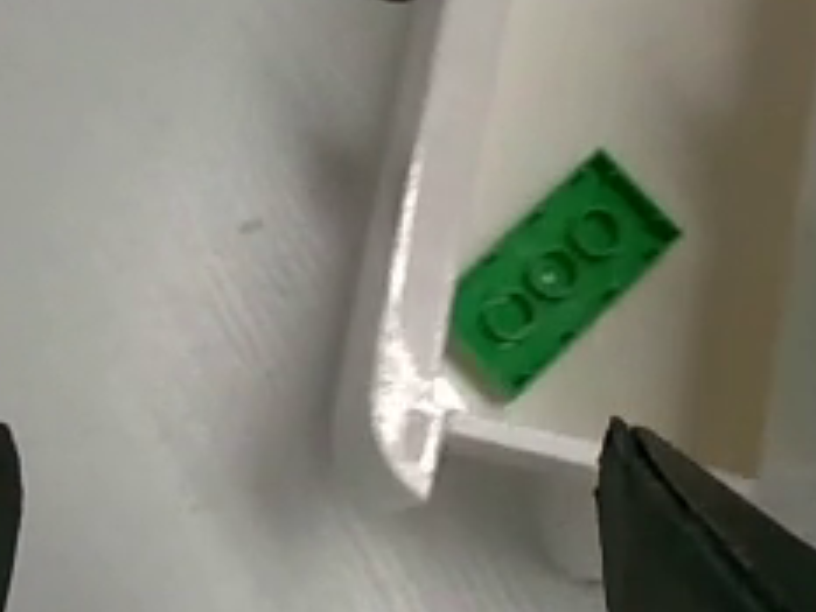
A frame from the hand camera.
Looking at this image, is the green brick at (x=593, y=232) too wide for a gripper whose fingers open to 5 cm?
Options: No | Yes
No
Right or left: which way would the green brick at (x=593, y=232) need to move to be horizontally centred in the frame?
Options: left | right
left
